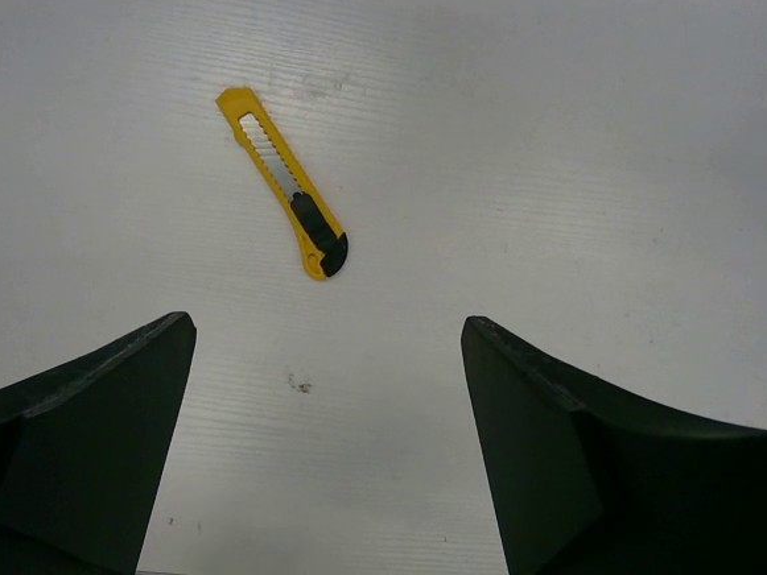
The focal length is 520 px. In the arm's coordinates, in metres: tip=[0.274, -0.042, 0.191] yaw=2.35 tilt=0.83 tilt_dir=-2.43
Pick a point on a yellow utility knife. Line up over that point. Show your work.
Yellow utility knife: pixel (322, 242)
Spot straight below the gripper: (316, 279)
Error right in the picture ≈ 0.003 m
Error up in the picture ≈ 0.023 m
Picture right, in the arm's axes = (cos(yaw), sin(yaw)) = (cos(2.35), sin(2.35)) = (-0.703, 0.711)
Picture up, in the arm's axes = (-sin(yaw), cos(yaw)) = (-0.711, -0.703)
Move = error right × picture right + error up × picture up = 0.003 × (-0.703, 0.711) + 0.023 × (-0.711, -0.703) = (-0.018, -0.014) m
Target = tip + move = (0.274, -0.042) + (-0.018, -0.014) = (0.256, -0.056) m
Distance to move = √((-0.018)² + (-0.014)²) = 0.023 m
Lined up before the move (within 0.02 m)? 0.023 ≥ 0.02, so no
